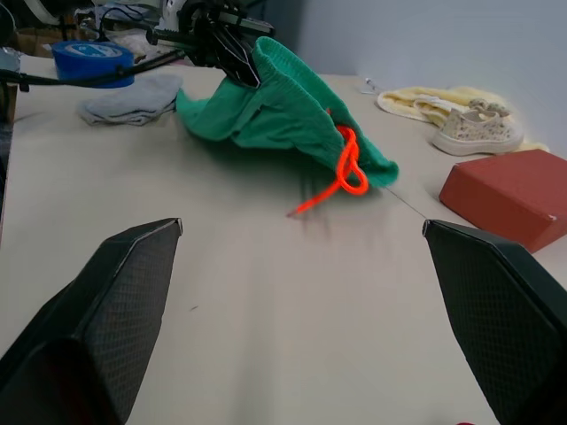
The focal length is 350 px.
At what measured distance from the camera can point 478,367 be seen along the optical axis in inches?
2.88

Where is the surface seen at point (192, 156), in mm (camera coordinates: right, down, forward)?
(-106, -62, 404)

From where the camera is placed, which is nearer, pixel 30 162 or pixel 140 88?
pixel 30 162

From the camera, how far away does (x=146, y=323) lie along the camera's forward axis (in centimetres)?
7.5

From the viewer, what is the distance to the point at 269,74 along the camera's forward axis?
0.285 m

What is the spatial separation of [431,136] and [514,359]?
639 millimetres

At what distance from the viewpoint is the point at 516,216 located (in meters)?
0.353

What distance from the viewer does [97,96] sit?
0.507 m

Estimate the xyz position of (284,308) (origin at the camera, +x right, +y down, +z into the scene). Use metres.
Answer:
(0.001, 0.069, 0.242)

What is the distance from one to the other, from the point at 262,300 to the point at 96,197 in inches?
7.17

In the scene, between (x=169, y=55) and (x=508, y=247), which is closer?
(x=508, y=247)

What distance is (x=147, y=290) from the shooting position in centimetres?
7.6

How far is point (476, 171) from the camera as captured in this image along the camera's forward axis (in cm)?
38.9

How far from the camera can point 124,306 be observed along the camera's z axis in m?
0.065

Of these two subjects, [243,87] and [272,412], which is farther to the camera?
[243,87]

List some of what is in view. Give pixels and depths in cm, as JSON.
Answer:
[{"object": "blue tape roll", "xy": [89, 58], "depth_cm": 49.9}]

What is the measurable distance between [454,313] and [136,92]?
563 mm

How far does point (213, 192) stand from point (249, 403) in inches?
8.22
